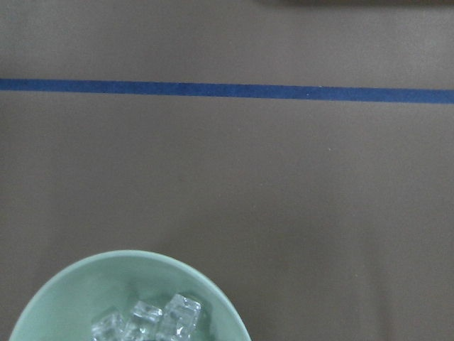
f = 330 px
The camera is 0.225 m above the tabletop.
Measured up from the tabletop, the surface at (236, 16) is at 0.000 m.
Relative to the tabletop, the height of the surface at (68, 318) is 0.033 m.
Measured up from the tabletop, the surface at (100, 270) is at 0.037 m.
